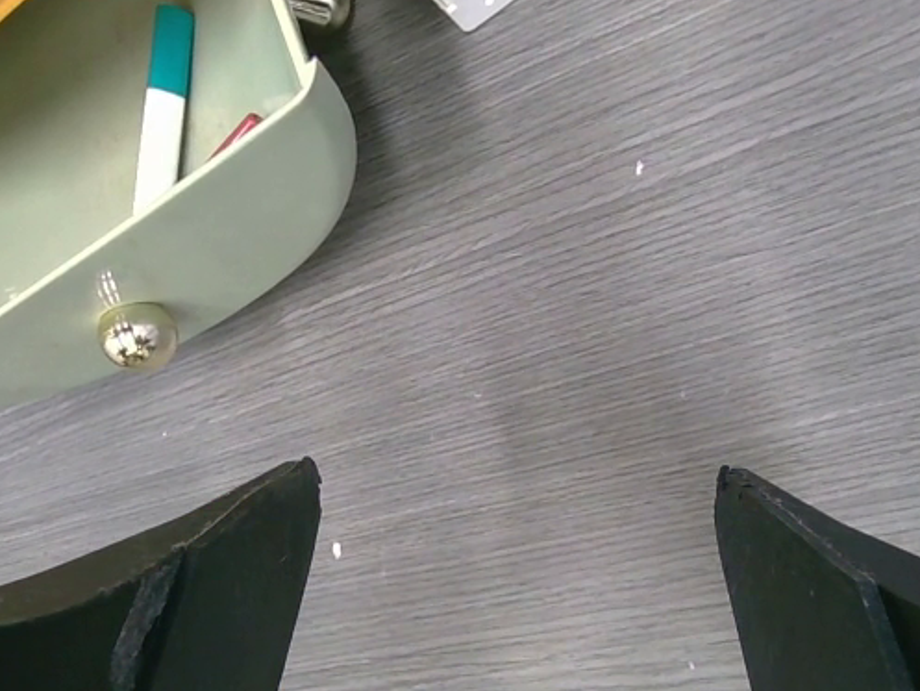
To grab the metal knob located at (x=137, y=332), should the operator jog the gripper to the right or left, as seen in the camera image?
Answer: left
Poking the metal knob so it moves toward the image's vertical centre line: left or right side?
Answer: left
